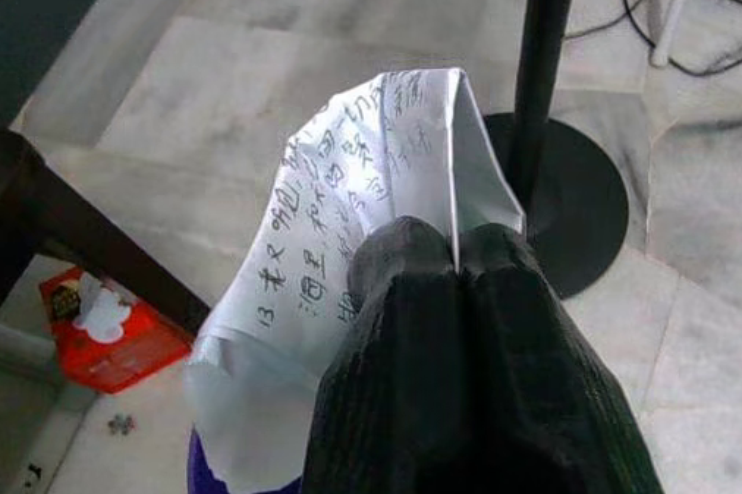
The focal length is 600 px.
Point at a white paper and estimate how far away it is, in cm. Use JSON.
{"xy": [398, 147], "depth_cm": 11.8}
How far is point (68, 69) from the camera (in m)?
0.998
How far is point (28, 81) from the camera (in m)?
0.977
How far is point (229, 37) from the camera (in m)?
0.995
